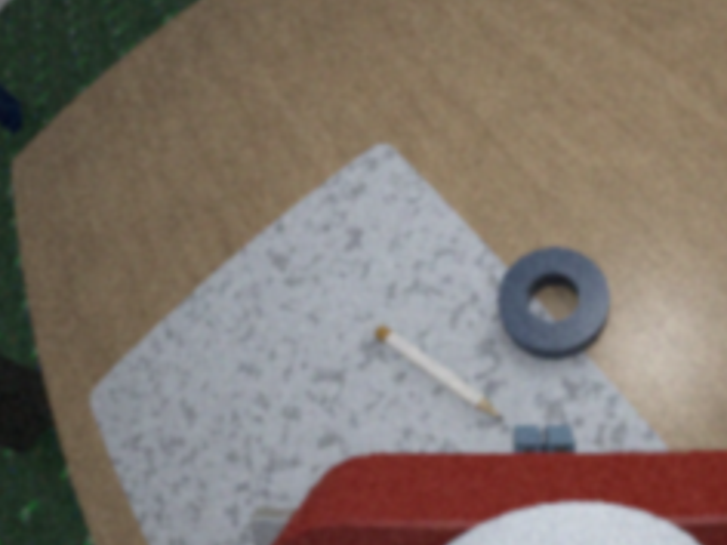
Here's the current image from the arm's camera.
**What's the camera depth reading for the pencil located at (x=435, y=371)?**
14in

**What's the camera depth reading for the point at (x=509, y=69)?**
18in

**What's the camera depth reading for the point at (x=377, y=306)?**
16in

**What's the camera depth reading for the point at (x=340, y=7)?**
23in

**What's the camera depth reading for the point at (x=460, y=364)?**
14in

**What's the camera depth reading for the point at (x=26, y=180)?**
26in

